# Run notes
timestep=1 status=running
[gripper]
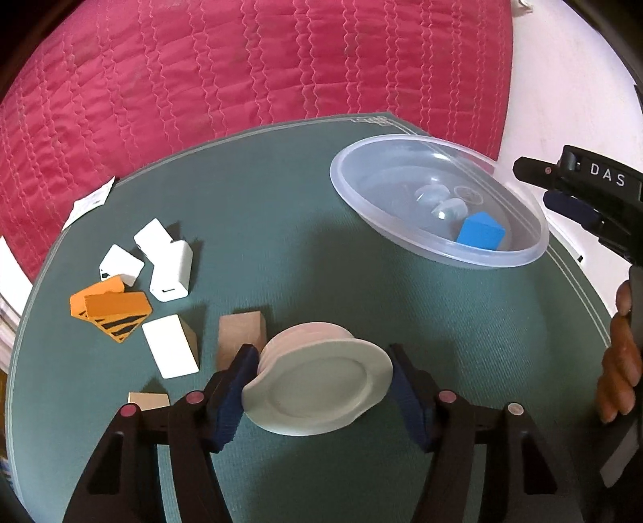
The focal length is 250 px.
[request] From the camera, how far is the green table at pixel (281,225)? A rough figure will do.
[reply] The camera is 20cm from the green table at pixel (281,225).
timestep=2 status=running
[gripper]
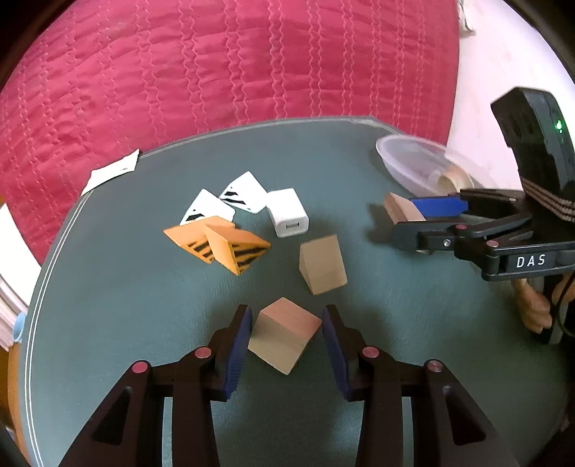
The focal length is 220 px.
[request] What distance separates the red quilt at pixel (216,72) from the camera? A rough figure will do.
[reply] Roughly 35cm.
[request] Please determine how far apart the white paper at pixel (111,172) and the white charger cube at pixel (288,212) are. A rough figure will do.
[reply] It's about 43cm.
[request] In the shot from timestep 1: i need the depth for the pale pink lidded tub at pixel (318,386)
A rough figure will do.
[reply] About 10cm from the camera.
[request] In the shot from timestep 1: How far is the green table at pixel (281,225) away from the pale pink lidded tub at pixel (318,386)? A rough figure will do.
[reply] Around 14cm.
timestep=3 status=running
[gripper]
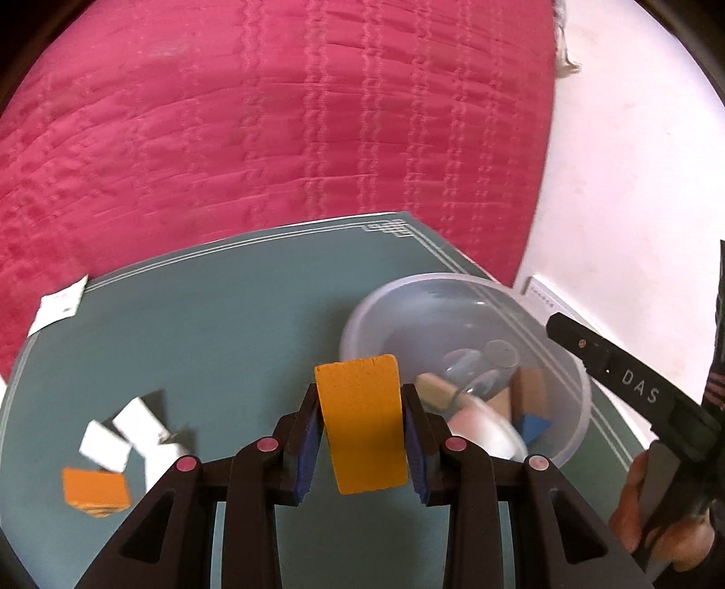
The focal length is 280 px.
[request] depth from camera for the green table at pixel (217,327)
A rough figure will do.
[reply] Close to 27cm.
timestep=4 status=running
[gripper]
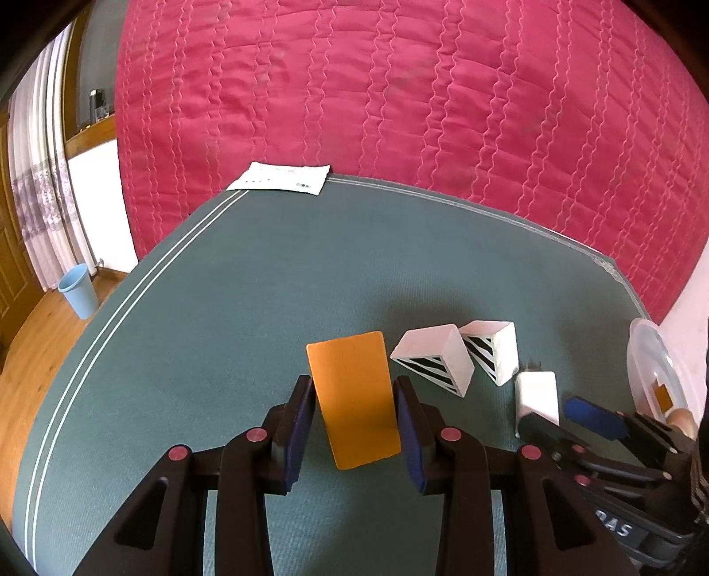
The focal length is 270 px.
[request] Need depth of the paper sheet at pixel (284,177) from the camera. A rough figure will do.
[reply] That's 38cm.
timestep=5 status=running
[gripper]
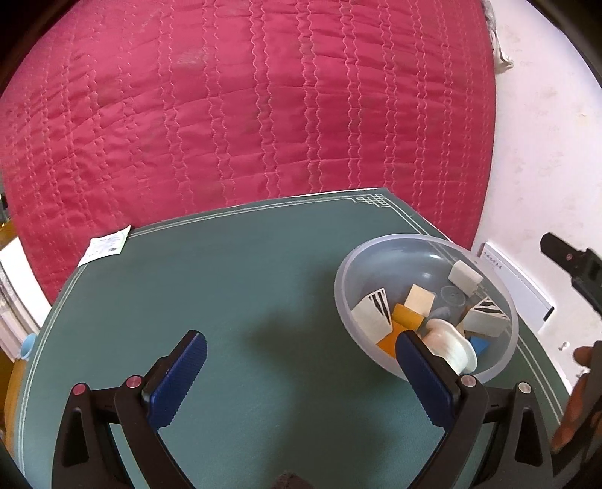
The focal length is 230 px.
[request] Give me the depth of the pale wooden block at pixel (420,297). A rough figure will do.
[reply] It's roughly 23cm from the lens.
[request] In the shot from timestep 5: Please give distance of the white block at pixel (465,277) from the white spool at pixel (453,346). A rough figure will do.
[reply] Estimated: 14cm.
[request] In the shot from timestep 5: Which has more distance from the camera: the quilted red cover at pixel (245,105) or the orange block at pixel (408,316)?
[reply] The quilted red cover is the farther one.
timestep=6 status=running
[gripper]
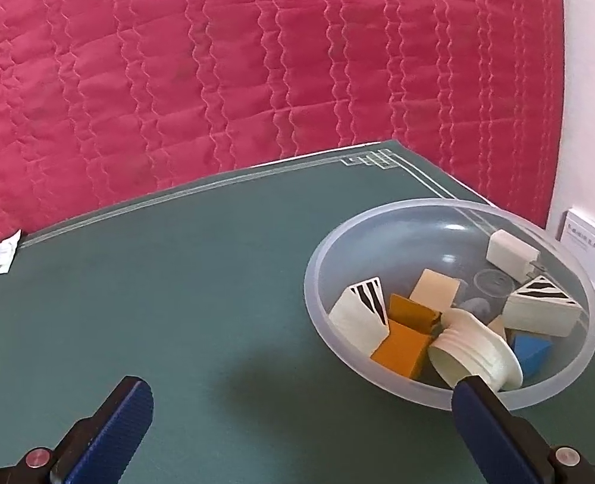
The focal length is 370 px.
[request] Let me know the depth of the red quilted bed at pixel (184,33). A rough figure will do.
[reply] I'd say 44cm.
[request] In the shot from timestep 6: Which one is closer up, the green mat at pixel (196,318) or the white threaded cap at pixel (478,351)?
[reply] That's the white threaded cap.
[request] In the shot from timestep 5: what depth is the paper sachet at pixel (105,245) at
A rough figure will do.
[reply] Looks like 39cm.
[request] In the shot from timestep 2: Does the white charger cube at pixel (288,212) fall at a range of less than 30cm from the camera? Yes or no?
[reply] Yes
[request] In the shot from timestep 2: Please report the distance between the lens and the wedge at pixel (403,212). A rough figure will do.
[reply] Looks like 15cm.
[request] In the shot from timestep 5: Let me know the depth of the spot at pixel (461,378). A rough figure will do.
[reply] About 6cm from the camera.
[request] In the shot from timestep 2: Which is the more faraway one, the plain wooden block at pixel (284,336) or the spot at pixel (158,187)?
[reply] The spot at pixel (158,187) lies farther out.
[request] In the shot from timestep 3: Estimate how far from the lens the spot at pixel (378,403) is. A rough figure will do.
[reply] The depth is 10cm.
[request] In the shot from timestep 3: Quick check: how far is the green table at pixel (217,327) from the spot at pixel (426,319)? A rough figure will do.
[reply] Somewhere around 22cm.
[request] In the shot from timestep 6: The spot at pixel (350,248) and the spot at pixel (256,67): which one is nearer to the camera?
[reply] I'd say the spot at pixel (350,248).
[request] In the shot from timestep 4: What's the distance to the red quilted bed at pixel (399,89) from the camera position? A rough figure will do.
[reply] The depth is 32cm.
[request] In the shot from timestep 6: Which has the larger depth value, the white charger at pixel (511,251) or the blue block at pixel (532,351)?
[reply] Farther: the white charger
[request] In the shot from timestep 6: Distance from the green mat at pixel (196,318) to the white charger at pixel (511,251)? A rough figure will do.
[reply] roughly 27cm
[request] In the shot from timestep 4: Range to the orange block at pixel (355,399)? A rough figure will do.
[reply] Roughly 10cm from the viewpoint.
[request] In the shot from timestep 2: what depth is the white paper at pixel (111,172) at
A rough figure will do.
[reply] Roughly 34cm.
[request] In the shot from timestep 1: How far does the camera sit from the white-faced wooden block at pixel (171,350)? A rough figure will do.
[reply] 12cm from the camera.
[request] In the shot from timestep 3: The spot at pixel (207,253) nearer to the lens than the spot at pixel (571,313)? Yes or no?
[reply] Yes
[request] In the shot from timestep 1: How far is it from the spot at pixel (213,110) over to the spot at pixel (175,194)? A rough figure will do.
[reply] It comes to 25cm.
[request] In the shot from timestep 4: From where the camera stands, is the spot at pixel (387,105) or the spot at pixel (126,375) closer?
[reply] The spot at pixel (126,375) is closest.
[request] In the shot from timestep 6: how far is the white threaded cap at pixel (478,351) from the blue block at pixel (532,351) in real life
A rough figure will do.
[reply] Close to 5cm.
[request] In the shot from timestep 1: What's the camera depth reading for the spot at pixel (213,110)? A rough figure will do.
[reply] Estimated at 37cm.
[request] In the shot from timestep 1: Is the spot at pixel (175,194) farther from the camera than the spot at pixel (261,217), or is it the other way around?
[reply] It's the spot at pixel (175,194).
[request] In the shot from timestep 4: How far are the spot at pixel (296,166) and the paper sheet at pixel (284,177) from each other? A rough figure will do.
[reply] Around 7cm, point to point.
